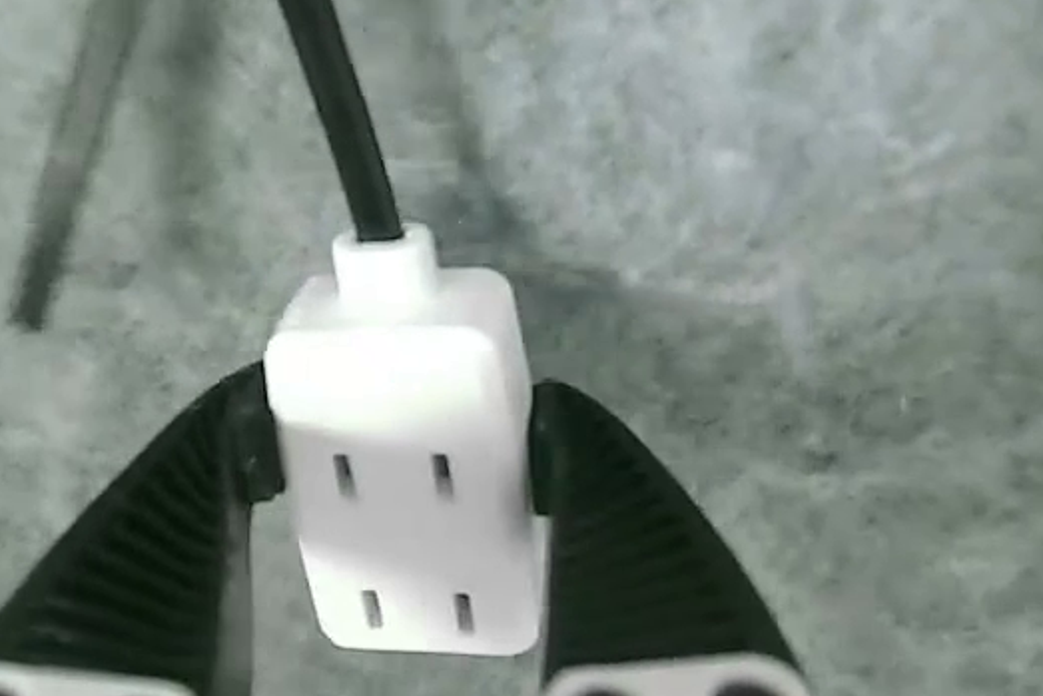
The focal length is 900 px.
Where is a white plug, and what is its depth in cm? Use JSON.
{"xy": [393, 359], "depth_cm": 10.7}
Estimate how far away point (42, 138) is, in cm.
13.2
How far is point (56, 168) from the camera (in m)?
0.134
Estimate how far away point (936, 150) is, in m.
0.118
